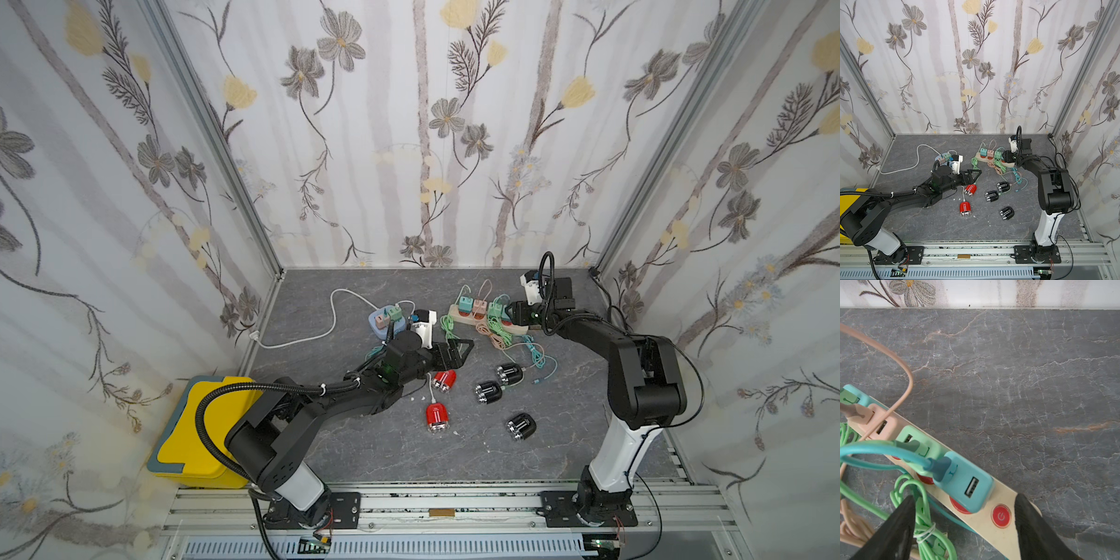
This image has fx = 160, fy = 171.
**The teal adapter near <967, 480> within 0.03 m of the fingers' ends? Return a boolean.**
True

